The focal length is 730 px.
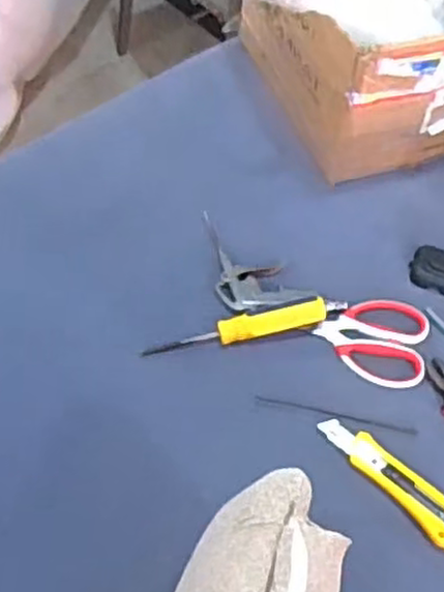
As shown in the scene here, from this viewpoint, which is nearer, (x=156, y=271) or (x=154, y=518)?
(x=154, y=518)

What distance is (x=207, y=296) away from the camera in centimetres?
79.9

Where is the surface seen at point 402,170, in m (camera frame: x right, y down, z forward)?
(0.223, -0.154, 0.915)

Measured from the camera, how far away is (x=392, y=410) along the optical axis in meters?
0.745

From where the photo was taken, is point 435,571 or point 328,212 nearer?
point 435,571

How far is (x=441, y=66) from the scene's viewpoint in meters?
0.787

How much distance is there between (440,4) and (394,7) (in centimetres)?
5.5

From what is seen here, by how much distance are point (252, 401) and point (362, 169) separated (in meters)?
0.327

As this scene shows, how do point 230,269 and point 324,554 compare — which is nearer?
point 324,554

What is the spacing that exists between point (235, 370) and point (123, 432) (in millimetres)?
131

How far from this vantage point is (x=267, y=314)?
76.6 cm

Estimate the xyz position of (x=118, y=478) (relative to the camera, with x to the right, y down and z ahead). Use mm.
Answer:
(-100, 177, 698)

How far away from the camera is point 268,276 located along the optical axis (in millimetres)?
808

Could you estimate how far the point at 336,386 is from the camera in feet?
2.468

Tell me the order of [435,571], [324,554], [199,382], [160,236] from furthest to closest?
[160,236]
[199,382]
[435,571]
[324,554]

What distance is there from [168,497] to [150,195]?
0.356 m

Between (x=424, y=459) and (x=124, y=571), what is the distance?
0.310 m

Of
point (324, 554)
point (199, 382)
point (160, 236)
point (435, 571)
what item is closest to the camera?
point (324, 554)

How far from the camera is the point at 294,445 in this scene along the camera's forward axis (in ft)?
2.362

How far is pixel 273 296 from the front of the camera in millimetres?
791

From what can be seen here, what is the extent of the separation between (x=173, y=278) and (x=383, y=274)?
23.8cm

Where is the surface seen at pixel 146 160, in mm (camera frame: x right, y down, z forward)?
(-92, -163, 906)

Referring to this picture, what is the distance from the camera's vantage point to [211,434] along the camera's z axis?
72.6cm
